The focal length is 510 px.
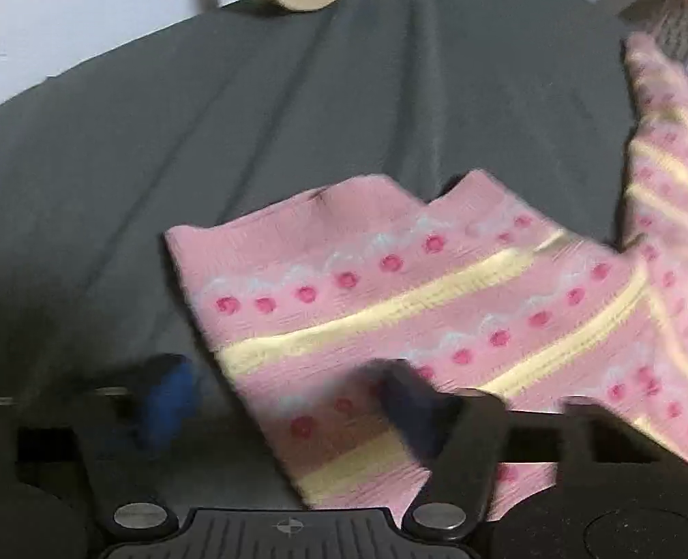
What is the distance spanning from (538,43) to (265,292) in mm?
303

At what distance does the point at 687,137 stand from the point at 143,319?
349mm

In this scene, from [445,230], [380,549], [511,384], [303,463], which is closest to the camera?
[380,549]

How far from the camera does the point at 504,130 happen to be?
26.2 cm

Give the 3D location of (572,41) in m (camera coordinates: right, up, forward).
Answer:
(0.195, 0.191, 0.360)

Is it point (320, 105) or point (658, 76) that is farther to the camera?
point (658, 76)

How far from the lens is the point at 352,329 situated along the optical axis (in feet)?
0.579

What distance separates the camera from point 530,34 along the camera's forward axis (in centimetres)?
34.7

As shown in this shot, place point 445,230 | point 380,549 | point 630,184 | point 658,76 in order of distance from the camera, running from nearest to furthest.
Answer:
point 380,549 < point 445,230 < point 630,184 < point 658,76

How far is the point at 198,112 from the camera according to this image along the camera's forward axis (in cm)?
22.4

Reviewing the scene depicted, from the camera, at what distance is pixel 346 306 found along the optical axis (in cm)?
18.1

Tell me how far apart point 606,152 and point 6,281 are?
1.042ft

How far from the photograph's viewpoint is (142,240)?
0.587 ft

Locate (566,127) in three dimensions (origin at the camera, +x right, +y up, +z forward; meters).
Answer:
(0.138, 0.090, 0.281)

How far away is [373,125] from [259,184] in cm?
7.0

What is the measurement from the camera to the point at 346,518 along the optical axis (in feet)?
0.208

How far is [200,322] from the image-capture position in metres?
0.165

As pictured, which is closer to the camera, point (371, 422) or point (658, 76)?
point (371, 422)

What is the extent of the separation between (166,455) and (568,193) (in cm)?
22.1

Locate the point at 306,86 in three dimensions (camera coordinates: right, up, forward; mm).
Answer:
(-18, 98, 248)

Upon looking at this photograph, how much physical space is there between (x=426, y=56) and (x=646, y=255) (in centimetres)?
17.4

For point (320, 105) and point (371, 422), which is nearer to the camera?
point (371, 422)

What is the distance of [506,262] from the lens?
20.2 centimetres
